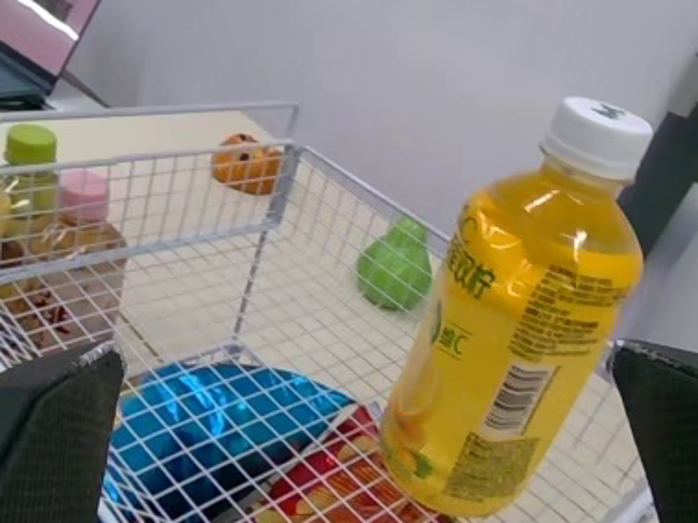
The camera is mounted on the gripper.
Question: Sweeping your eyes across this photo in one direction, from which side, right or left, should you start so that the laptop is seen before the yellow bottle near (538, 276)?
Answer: left

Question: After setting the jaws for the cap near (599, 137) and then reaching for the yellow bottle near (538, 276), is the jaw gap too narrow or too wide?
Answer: too narrow

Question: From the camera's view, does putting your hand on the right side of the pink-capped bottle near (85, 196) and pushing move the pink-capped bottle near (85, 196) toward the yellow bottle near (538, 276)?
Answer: no

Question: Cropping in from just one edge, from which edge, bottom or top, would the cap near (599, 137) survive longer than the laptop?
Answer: top

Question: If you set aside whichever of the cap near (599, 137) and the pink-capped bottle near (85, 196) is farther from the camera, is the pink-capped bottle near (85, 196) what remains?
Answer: no

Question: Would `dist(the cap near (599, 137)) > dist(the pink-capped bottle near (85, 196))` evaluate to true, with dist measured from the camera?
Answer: no

